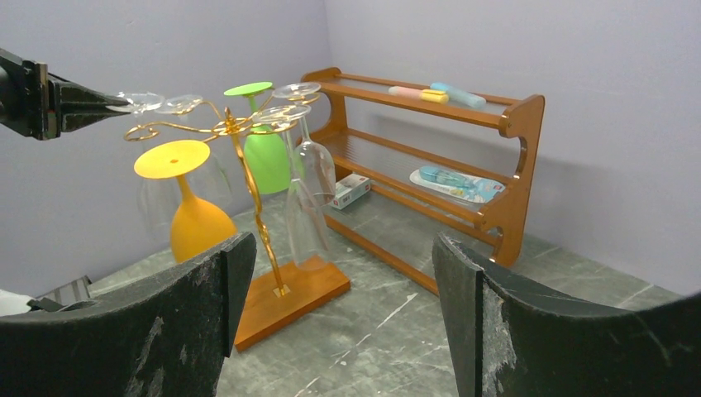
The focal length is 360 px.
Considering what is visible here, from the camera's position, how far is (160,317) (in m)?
0.079

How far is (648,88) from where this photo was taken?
49.5cm

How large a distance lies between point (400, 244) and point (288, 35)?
0.568m

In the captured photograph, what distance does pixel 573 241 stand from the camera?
2.165 feet

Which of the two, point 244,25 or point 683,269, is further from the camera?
point 244,25

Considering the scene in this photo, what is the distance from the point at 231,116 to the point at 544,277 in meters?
0.568

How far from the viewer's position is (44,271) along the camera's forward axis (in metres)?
0.689

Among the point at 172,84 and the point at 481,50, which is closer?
the point at 481,50

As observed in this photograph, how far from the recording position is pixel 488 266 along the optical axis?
10.2cm

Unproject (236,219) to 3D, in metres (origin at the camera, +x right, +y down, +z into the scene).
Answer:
(-0.298, 0.056, 0.883)

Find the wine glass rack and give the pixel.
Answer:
[290,293]

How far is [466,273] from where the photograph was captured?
0.102 metres

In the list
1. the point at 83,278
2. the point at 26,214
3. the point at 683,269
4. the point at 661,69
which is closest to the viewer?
the point at 661,69

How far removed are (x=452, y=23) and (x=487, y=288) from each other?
0.705 m

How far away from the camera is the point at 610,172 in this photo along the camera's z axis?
57.3 centimetres

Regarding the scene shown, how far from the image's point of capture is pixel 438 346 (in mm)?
523

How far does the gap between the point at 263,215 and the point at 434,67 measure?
1.715ft

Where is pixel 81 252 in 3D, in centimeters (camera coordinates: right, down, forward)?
(-55.8, 11.3, 71.9)
